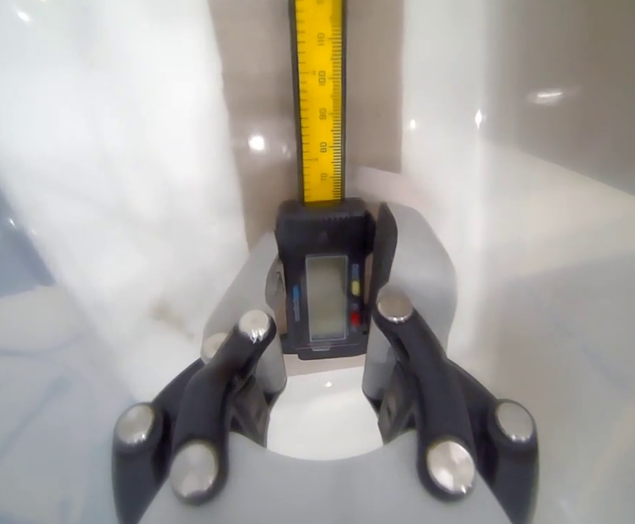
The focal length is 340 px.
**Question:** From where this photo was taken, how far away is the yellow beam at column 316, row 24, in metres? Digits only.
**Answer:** 0.085

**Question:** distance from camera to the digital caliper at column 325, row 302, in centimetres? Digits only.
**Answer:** 12.0

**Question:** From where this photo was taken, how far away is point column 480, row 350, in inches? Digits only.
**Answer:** 6.9

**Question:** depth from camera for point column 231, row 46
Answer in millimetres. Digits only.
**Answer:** 99

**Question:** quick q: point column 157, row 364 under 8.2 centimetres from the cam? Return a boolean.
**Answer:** false

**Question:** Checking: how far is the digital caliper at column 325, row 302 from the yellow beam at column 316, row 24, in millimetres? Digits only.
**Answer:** 85

